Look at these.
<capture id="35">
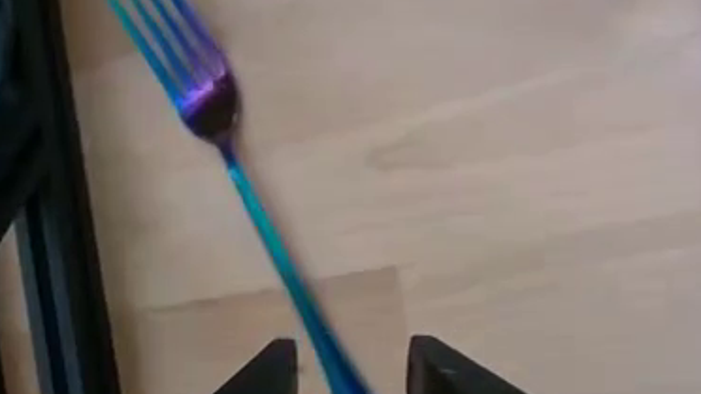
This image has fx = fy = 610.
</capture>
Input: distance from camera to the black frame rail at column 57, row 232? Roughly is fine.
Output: It's about 8 in away.
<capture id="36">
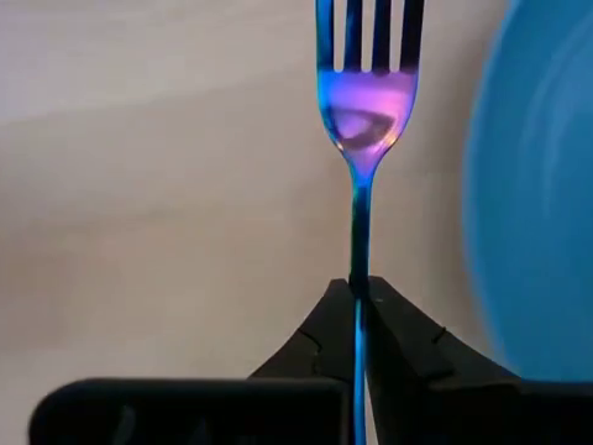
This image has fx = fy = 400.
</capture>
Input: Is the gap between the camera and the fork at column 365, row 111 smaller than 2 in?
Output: no
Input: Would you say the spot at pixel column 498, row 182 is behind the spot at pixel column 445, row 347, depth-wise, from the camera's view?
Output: yes
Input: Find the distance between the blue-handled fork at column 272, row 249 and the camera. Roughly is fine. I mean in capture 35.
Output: I'd say 8 in.
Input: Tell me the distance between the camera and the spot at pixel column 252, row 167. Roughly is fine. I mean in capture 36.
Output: Its depth is about 6 in.
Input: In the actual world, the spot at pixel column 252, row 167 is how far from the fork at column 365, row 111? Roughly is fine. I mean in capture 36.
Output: About 3 in apart.
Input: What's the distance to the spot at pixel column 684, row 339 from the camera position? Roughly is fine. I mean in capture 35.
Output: 7 in or so.
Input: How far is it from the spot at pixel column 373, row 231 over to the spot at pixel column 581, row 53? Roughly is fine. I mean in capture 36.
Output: ~4 in
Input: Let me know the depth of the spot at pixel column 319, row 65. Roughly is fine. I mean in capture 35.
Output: 8 in or so.
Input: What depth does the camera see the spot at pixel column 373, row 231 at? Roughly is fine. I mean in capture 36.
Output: About 6 in.
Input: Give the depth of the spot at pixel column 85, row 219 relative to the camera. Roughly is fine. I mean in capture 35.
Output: Around 9 in.
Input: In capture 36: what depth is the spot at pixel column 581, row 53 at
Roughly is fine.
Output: I'd say 6 in.
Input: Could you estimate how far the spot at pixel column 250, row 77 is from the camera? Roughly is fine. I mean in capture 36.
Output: The camera is 6 in from the spot at pixel column 250, row 77.
